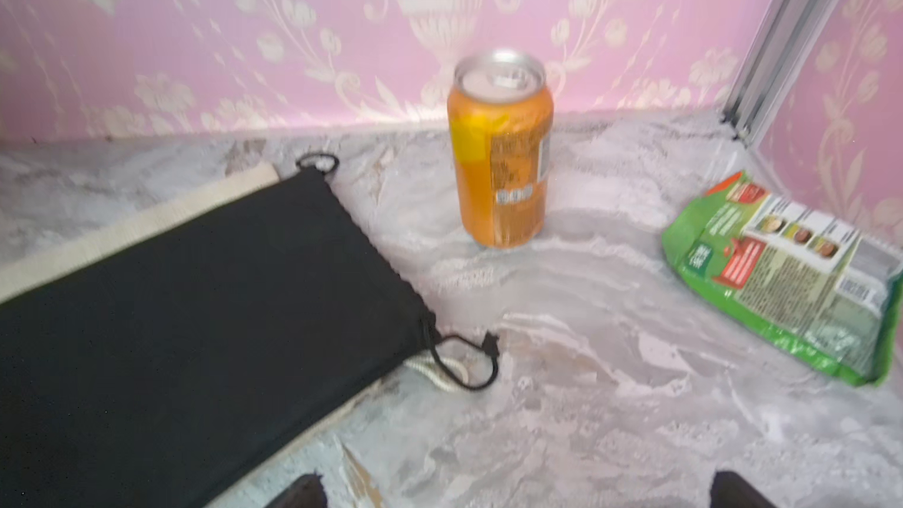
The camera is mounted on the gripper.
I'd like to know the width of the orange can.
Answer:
0.06 metres
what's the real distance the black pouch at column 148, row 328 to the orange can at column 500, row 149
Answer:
0.24 metres
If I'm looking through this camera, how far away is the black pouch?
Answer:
0.24 metres
